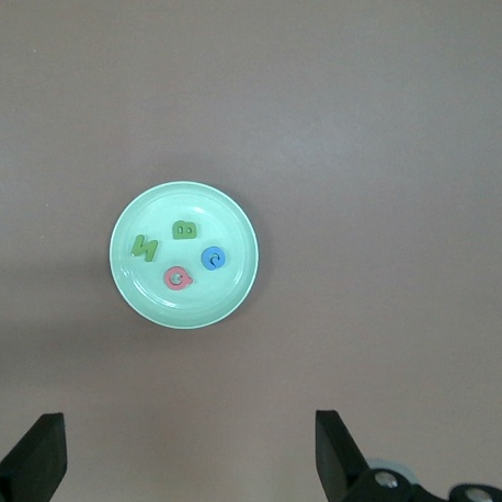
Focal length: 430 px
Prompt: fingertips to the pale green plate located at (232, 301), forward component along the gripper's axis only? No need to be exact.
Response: 16 in

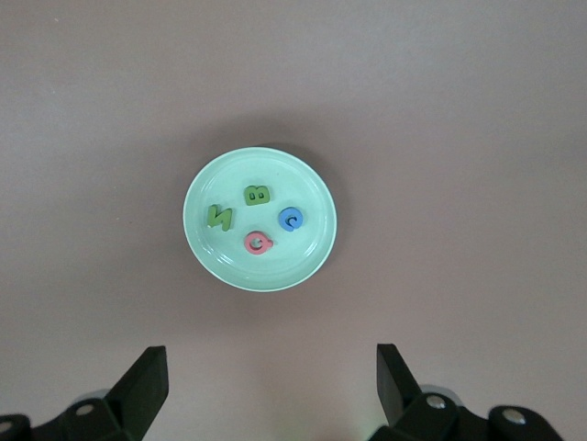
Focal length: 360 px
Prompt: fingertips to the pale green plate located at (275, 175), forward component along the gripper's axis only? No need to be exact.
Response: 12 in

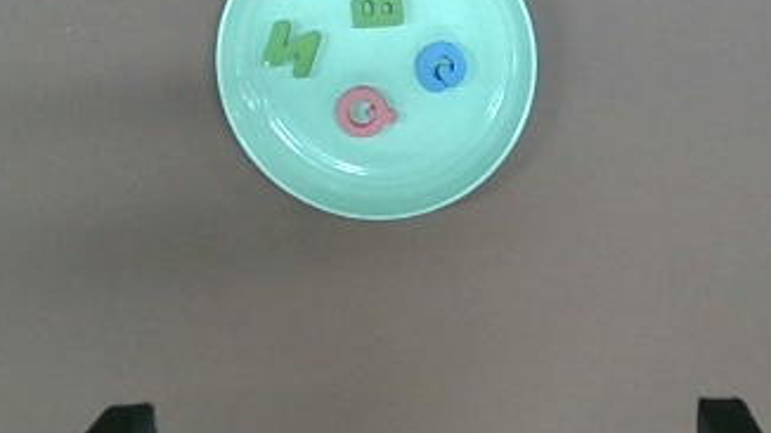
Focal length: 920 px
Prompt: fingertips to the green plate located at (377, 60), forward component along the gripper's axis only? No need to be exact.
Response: 17 in

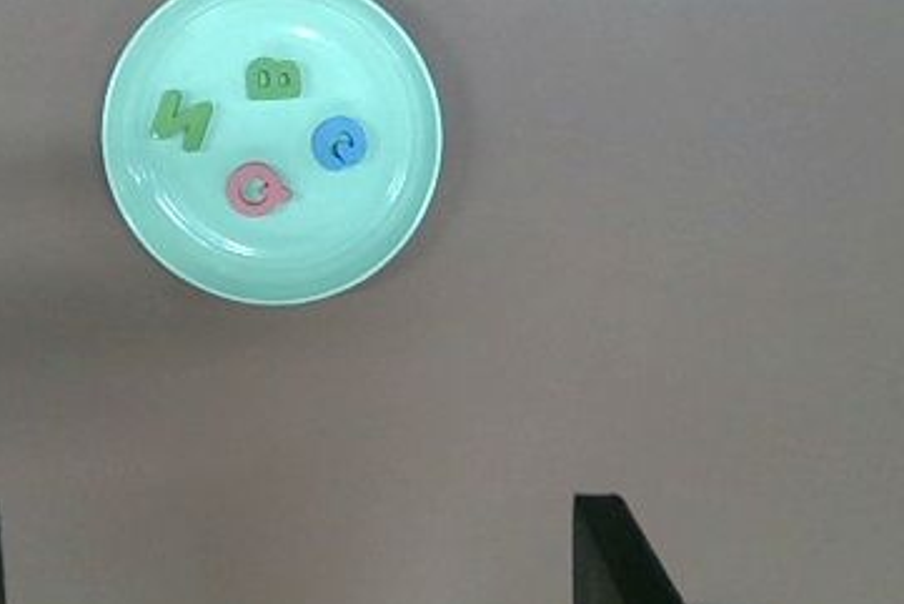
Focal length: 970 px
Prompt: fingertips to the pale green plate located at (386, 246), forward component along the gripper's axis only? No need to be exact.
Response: 16 in

